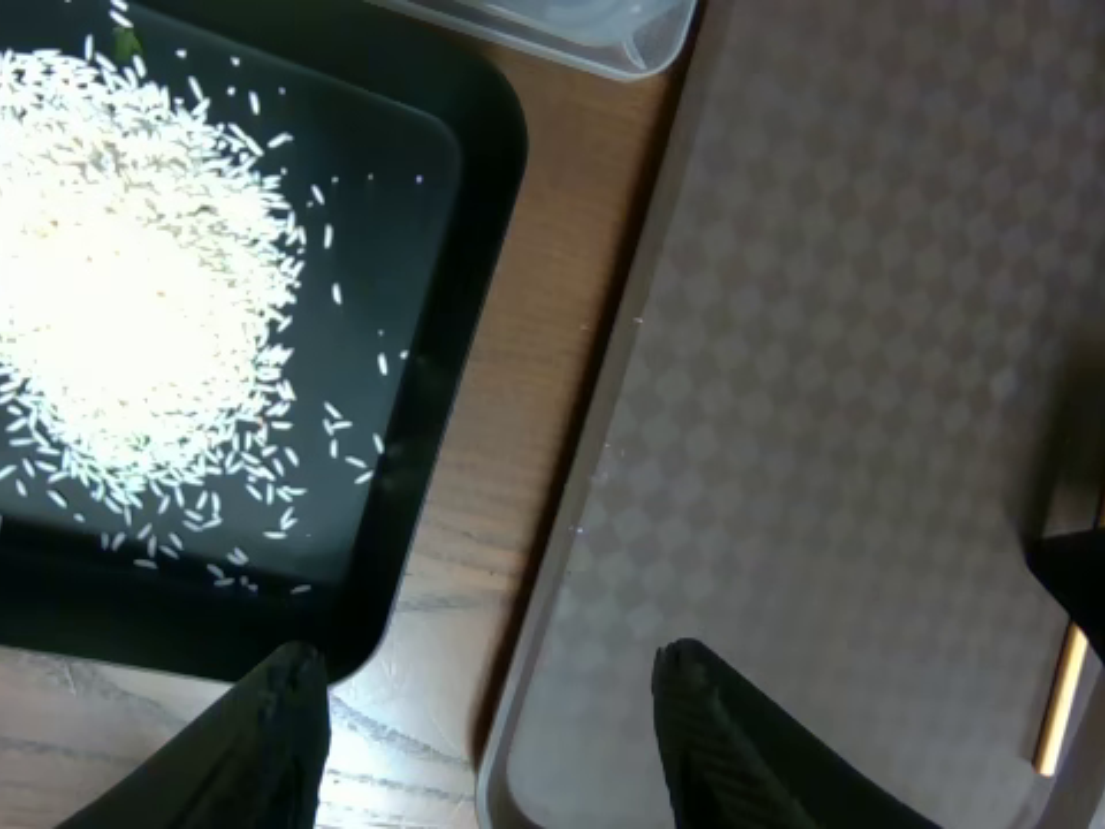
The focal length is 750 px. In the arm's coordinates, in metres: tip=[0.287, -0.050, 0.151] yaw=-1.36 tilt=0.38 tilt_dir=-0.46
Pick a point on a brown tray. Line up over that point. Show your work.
Brown tray: at (848, 346)
Where the gripper would land: (364, 442)
Offset right in the picture ≈ 0.181 m
Offset up in the picture ≈ 0.032 m
Picture right, in the arm's axes = (cos(yaw), sin(yaw)) = (cos(-1.36), sin(-1.36)) = (0.209, -0.978)
Picture up, in the arm's axes = (-sin(yaw), cos(yaw)) = (0.978, 0.209)
Move = offset right · picture right + offset up · picture up = 0.181 · (0.209, -0.978) + 0.032 · (0.978, 0.209) = (0.069, -0.170) m
Goal = tip + move = (0.287, -0.050) + (0.069, -0.170) = (0.356, -0.220) m
Distance to move = √(0.069² + (-0.170)²) = 0.183 m
Lined up before moving (within 0.02 m)? 0.183 ≥ 0.02, so no
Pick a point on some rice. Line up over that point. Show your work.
Rice: at (111, 275)
Where the gripper would land: (364, 442)
Offset right in the picture ≈ -0.075 m
Offset up in the picture ≈ 0.053 m
Picture right, in the arm's axes = (cos(yaw), sin(yaw)) = (cos(-1.36), sin(-1.36)) = (0.209, -0.978)
Picture up, in the arm's axes = (-sin(yaw), cos(yaw)) = (0.978, 0.209)
Move = offset right · picture right + offset up · picture up = -0.075 · (0.209, -0.978) + 0.053 · (0.978, 0.209) = (0.036, 0.084) m
Goal = tip + move = (0.287, -0.050) + (0.036, 0.084) = (0.323, 0.034) m
Distance to move = √(0.036² + 0.084²) = 0.091 m
Lined up before moving (within 0.02 m)? 0.091 ≥ 0.02, so no
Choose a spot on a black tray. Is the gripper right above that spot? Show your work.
Black tray: at (431, 139)
Where the gripper would land: (364, 442)
Offset right in the picture ≈ 0.021 m
Offset up in the picture ≈ 0.097 m
Picture right, in the arm's axes = (cos(yaw), sin(yaw)) = (cos(-1.36), sin(-1.36)) = (0.209, -0.978)
Picture up, in the arm's axes = (-sin(yaw), cos(yaw)) = (0.978, 0.209)
Move = offset right · picture right + offset up · picture up = 0.021 · (0.209, -0.978) + 0.097 · (0.978, 0.209) = (0.099, 0.000) m
Goal = tip + move = (0.287, -0.050) + (0.099, 0.000) = (0.386, -0.050) m
Distance to move = √(0.099² + 0.000²) = 0.099 m
Lined up (within 0.02 m)? 0.099 ≥ 0.02, so no
